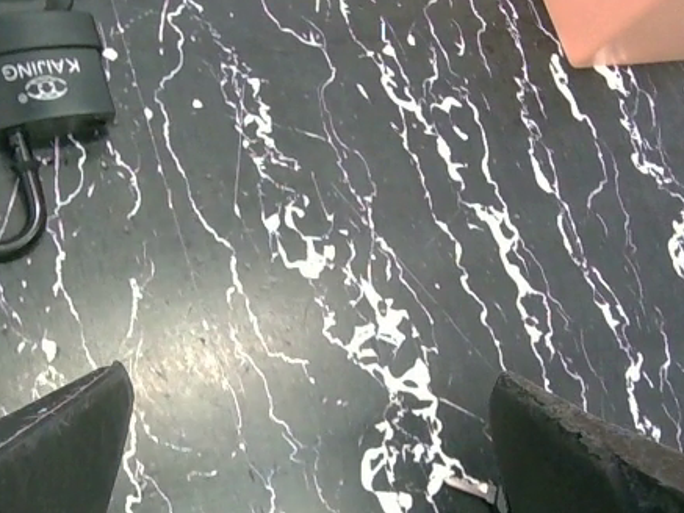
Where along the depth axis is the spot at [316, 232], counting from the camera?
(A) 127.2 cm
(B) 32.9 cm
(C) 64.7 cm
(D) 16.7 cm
B
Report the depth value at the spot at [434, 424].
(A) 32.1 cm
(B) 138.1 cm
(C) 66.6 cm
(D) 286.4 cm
A
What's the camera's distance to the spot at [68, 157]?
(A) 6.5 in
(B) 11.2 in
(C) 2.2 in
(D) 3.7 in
B
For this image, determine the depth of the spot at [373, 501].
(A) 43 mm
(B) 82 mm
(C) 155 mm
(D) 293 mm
D
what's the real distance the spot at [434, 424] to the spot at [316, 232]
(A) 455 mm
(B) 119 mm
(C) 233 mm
B
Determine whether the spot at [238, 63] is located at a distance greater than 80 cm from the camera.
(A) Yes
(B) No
B
